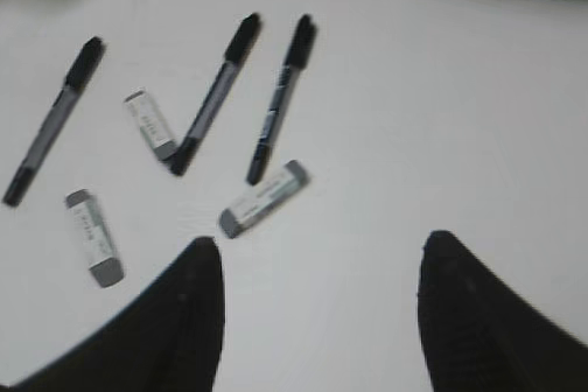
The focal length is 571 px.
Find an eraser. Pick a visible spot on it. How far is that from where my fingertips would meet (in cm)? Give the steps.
Where the fingertips would meet: at (323, 280), depth: about 12.1 cm
Eraser: at (263, 198), depth: about 34.3 cm
Ahead = object depth - fingertip depth = 34.3 - 12.1 = 22.2 cm
Right of the fingertips: about -3.8 cm
Down from the fingertips: about -0.2 cm
Total distance = sqrt(ahead^2 + right^2 + down^2) = sqrt(22.2^2 + (-3.8)^2 + (-0.2)^2) = 22.5 cm
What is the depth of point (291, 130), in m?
0.369
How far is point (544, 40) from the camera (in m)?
0.382
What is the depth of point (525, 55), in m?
0.377
